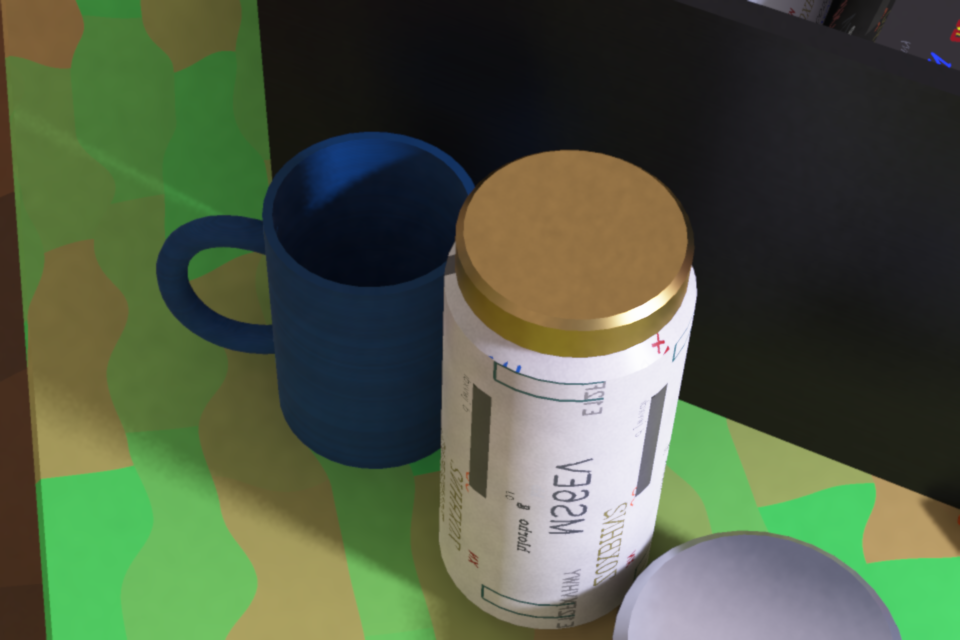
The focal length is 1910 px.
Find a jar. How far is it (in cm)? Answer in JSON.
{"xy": [560, 383], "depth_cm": 48.2}
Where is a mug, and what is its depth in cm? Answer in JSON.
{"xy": [330, 331], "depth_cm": 56.8}
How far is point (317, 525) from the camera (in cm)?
60.8
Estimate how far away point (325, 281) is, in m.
0.554
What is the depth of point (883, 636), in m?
0.548
